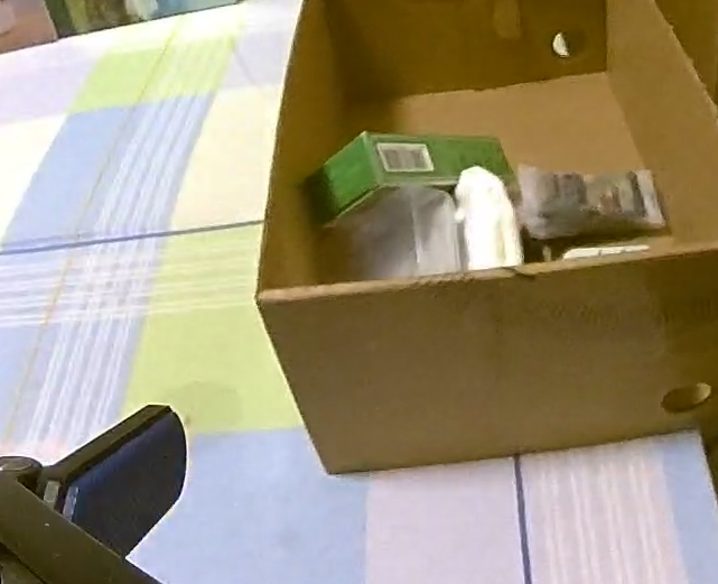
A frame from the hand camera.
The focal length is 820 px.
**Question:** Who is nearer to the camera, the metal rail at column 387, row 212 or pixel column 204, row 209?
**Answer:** I can't tell, because I don't see any metal rail.

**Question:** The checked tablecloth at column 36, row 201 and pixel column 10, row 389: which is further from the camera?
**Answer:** Of the checked tablecloth at column 36, row 201 and pixel column 10, row 389, the one with the larger depth is the checked tablecloth at column 36, row 201.

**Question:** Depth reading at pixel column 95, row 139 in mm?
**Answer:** The image puts pixel column 95, row 139 at a depth of 695 millimeters.

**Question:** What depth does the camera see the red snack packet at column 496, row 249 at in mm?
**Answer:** There isn't a red snack packet in this view.

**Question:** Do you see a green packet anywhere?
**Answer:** yes

